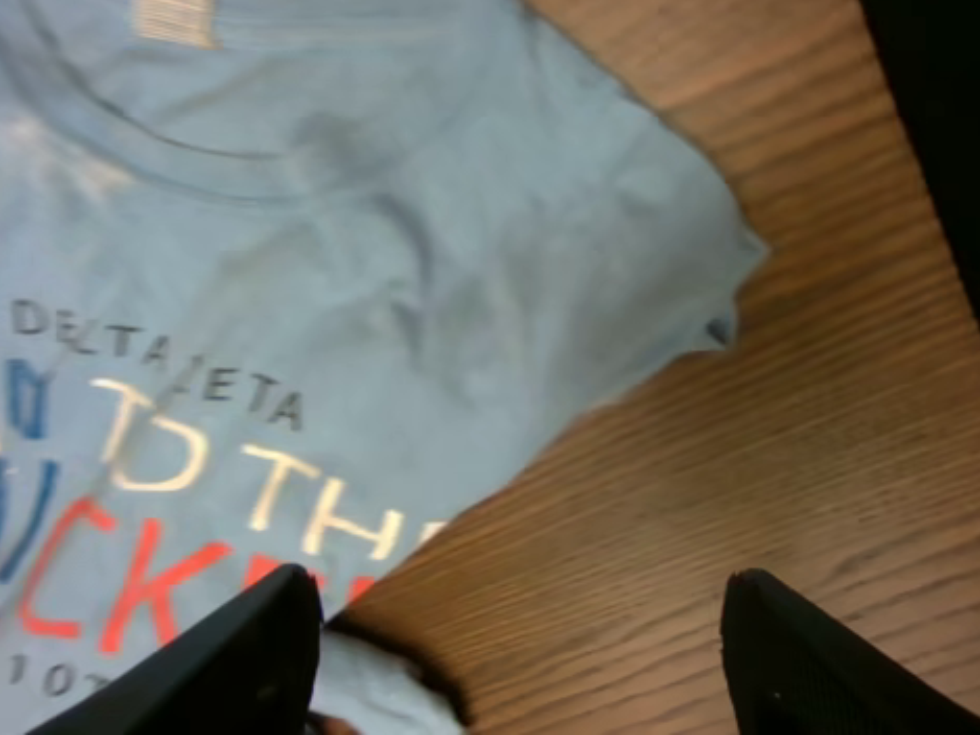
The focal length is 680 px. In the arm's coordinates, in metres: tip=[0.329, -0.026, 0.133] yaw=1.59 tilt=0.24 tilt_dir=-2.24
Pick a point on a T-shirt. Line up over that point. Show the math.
T-shirt: at (312, 234)
Spot straight below the gripper: (600, 346)
Error right in the image: about -0.104 m
Error up in the image: about 0.035 m
Image right, in the arm's axes = (cos(yaw), sin(yaw)) = (cos(1.59), sin(1.59)) = (-0.019, 1.000)
Image up, in the arm's axes = (-sin(yaw), cos(yaw)) = (-1.000, -0.019)
Move = error right * image right + error up * image up = -0.104 * (-0.019, 1.000) + 0.035 * (-1.000, -0.019) = (-0.033, -0.105) m
New position = tip + move = (0.329, -0.026) + (-0.033, -0.105) = (0.296, -0.131) m
Length of the move = sqrt((-0.033)^2 + (-0.105)^2) = 0.110 m
Lined up already (within 0.02 m)? 0.110 >= 0.02, so no
